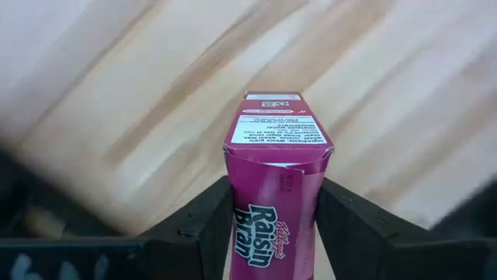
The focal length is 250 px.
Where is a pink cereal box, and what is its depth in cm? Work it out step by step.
Position in the image: (276, 183)
Opposite edges: (231, 185), (320, 185)
Apparent size = 320 - 231 = 89 px
True size ~ 3.3 cm
Distance = focal length * true size / apparent size = 250 * 3.3 / 89 = 9.3 cm
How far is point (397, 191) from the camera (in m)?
0.276
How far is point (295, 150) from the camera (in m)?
0.088
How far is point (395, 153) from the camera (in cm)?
26.2
